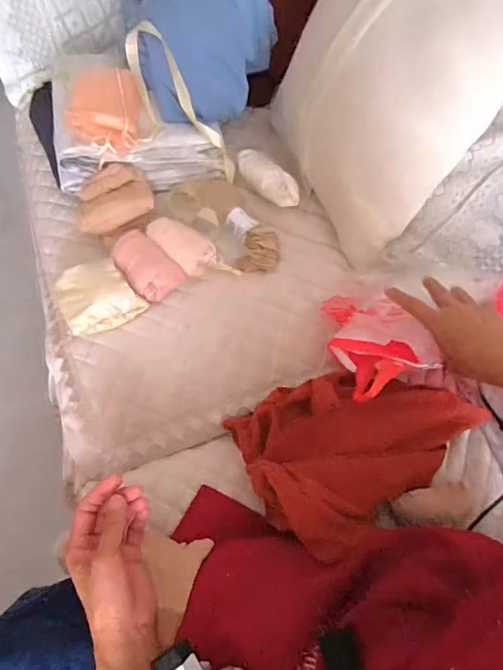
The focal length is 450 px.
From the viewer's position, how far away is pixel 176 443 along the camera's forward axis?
59.8 cm

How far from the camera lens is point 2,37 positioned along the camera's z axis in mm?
976

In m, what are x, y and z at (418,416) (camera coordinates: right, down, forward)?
(0.233, 0.116, 0.625)

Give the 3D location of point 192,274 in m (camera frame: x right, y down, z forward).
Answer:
(-0.087, -0.085, 0.678)

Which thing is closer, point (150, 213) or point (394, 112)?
point (394, 112)

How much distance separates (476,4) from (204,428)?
0.573 meters

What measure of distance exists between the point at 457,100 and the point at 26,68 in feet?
2.888

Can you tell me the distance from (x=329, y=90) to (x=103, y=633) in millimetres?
725

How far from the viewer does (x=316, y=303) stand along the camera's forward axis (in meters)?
0.675

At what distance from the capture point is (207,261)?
0.672 metres

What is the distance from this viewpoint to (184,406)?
616 mm

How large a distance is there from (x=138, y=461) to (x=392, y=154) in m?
0.525

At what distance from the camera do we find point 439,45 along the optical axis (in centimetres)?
56.1

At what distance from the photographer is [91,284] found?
65.5cm

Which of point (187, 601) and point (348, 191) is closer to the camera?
point (187, 601)

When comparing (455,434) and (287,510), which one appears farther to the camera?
(455,434)

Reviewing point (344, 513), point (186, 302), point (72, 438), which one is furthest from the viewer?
point (186, 302)

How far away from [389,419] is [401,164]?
34.0 centimetres

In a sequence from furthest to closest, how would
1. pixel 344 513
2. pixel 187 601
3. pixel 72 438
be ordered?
1. pixel 72 438
2. pixel 344 513
3. pixel 187 601

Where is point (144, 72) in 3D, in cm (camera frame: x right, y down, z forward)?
(-17.6, -42.2, 79.4)

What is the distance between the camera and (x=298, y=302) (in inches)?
26.54

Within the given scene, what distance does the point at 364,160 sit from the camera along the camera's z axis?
65.7 cm

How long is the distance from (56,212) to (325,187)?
1.467ft
